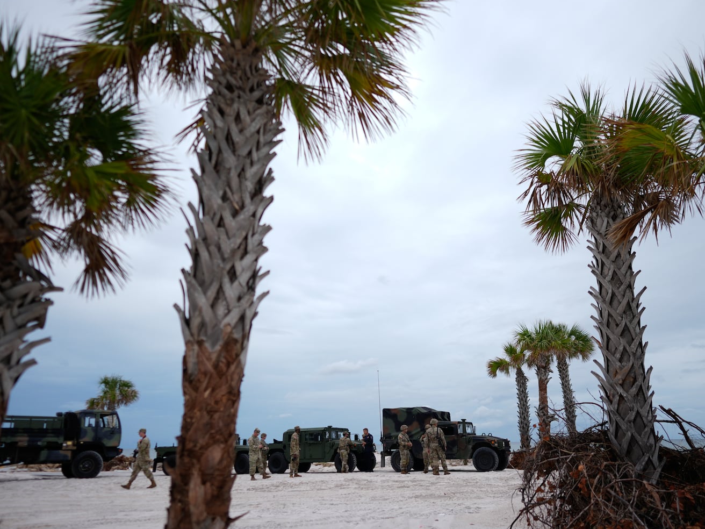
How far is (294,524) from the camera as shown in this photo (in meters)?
7.43

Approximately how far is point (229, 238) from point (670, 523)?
4.75 m

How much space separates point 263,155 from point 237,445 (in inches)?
720

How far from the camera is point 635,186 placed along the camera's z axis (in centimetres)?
675

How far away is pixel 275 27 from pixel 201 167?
1487mm

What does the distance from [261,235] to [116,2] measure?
2405 millimetres

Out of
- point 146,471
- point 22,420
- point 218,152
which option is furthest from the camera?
point 22,420

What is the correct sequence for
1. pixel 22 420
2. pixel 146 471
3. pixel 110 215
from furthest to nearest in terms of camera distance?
pixel 22 420
pixel 146 471
pixel 110 215

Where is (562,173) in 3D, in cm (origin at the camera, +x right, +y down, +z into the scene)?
(283, -122, 686)

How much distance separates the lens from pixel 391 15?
4568 mm

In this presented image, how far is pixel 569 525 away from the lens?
5.39m

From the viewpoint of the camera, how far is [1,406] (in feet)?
13.2

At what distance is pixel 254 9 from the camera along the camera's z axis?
167 inches

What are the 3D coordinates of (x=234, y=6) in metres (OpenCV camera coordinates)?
(-0.97, -2.13, 4.34)

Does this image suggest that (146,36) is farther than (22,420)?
No

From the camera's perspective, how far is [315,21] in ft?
15.0

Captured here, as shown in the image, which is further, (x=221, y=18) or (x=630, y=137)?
(x=630, y=137)

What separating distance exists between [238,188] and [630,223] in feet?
15.7

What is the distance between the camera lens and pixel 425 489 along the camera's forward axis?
11849 mm

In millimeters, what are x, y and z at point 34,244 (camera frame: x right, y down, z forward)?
(-3236, -206, 5463)

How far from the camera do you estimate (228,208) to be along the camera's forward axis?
3.94 meters

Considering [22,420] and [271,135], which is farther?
[22,420]

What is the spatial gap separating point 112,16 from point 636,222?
601cm
